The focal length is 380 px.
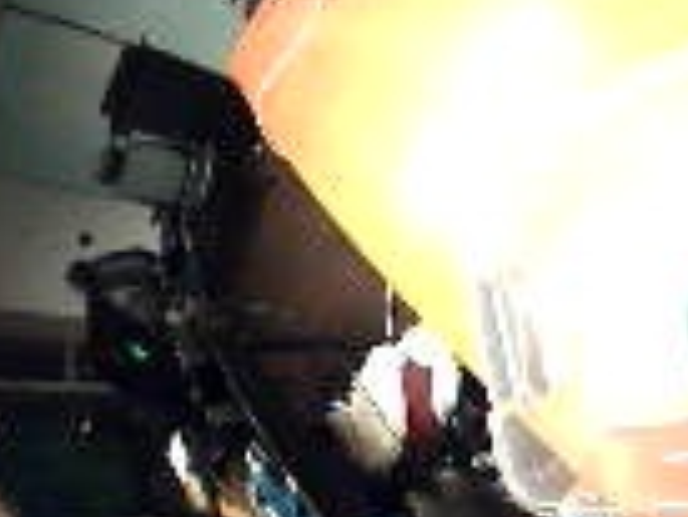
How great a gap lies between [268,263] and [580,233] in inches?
106.98

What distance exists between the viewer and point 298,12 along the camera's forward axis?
1.292 m

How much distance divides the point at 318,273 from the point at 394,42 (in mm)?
1724

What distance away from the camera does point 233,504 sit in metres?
0.804

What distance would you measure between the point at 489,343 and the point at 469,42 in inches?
21.44

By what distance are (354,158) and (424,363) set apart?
655 millimetres

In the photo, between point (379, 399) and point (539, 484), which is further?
point (379, 399)

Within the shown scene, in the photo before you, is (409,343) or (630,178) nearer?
(630,178)

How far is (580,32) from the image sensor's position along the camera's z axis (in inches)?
16.21

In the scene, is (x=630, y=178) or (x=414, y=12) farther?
(x=414, y=12)

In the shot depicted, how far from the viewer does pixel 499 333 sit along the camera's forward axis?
279 millimetres

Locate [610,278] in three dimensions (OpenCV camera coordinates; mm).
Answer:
(274, 19, 328)

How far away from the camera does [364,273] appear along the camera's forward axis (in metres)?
2.023

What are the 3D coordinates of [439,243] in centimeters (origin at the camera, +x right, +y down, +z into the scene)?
(13.9, -2.4, 55.7)

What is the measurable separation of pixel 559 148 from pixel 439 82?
16.33 inches

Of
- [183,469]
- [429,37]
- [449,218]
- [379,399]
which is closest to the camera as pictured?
[449,218]

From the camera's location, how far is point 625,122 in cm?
22.9

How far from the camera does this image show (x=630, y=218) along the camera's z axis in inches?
12.47

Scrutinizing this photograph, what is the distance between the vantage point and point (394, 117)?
2.294ft

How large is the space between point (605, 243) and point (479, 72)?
14.24 inches

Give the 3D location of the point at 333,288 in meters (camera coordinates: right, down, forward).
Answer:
(-0.061, 0.169, 2.222)

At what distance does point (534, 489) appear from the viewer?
0.714 feet

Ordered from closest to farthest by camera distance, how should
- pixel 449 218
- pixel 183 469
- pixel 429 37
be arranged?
pixel 449 218 < pixel 429 37 < pixel 183 469
